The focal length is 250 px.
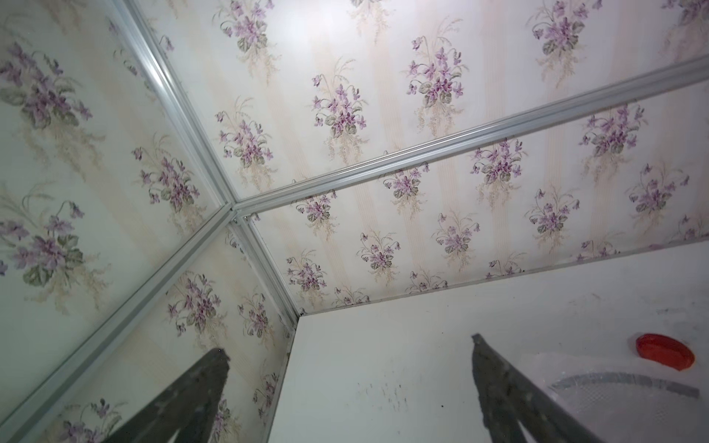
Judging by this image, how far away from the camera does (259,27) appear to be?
1.579 ft

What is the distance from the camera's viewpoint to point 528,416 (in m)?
0.067

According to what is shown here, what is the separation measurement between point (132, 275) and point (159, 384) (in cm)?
17.0

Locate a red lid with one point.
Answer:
(665, 352)

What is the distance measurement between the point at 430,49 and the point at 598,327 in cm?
62.4

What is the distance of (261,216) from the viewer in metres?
0.671

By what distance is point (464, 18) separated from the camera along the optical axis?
1.534 ft

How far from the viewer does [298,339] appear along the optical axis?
0.717 meters

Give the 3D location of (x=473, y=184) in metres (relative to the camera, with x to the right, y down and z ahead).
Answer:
(0.301, -0.079, 0.607)

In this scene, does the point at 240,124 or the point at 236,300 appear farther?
the point at 236,300

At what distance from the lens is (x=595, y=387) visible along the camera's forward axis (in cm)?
22.3

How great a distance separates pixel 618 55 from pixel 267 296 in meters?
0.946

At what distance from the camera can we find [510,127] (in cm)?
50.3

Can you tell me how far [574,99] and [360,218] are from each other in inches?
19.36

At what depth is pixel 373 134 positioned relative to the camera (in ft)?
1.861

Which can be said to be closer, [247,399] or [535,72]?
[535,72]

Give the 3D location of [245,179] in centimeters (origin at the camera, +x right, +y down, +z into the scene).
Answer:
(-26.0, -9.1, 61.9)

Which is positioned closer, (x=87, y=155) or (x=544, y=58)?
(x=87, y=155)
